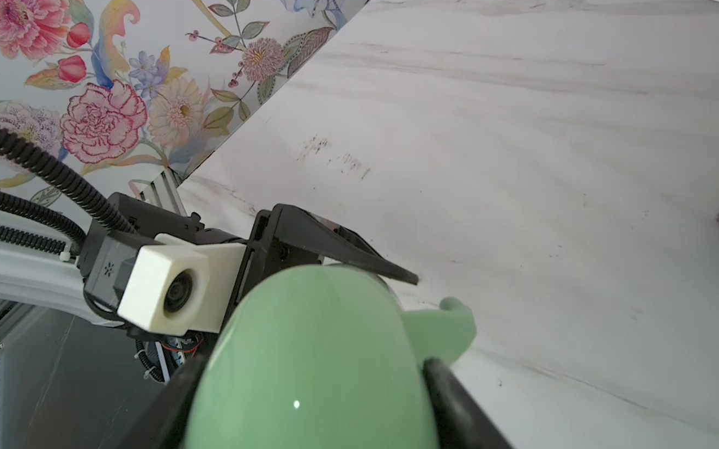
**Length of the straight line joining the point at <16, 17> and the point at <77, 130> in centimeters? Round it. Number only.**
18

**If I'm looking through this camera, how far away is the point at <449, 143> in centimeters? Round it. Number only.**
51

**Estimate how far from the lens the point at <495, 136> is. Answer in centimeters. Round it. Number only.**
49

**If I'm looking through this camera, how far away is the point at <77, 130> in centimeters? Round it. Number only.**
56

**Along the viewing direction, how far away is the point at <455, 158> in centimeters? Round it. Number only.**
50

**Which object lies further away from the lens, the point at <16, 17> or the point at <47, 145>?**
point at <47, 145>

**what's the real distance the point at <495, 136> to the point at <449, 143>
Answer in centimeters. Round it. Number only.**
6

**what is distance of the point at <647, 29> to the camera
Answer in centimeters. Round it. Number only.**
48

